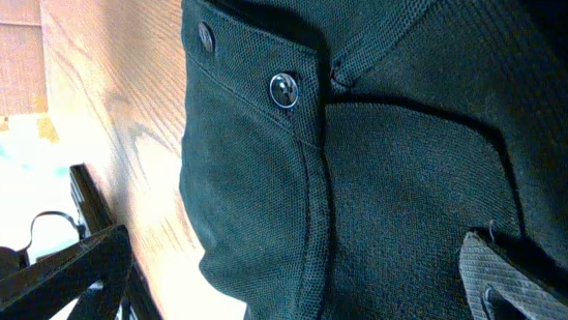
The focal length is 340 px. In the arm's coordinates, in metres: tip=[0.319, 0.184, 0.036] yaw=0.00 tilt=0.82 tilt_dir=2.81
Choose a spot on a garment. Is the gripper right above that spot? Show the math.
Garment: pixel (450, 49)
Going straight down, the gripper lands at: (331, 237)
Error right in the picture ≈ 0.031 m
Error up in the picture ≈ 0.056 m
Picture right, in the arm's axes = (cos(yaw), sin(yaw)) = (cos(0.00), sin(0.00)) = (1.000, 0.000)
Picture up, in the arm's axes = (-sin(yaw), cos(yaw)) = (0.000, 1.000)
Move = error right × picture right + error up × picture up = 0.031 × (1.000, 0.000) + 0.056 × (0.000, 1.000) = (0.031, 0.056) m
Goal = tip + move = (0.319, 0.184) + (0.031, 0.056) = (0.350, 0.240) m
Length of the move = √(0.031² + 0.056²) = 0.064 m
Lined up (within 0.02 m)? 0.064 ≥ 0.02, so no
